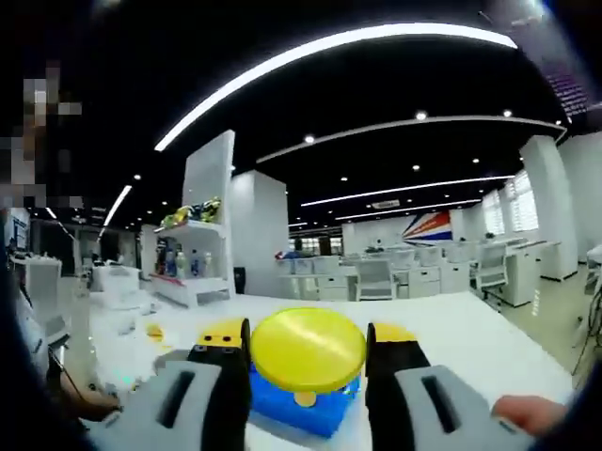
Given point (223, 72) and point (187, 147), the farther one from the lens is point (187, 147).
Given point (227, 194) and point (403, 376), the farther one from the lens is point (227, 194).
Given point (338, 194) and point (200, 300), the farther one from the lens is point (338, 194).
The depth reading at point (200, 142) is 2.71 meters.
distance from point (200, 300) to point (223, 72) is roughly 2.18 meters
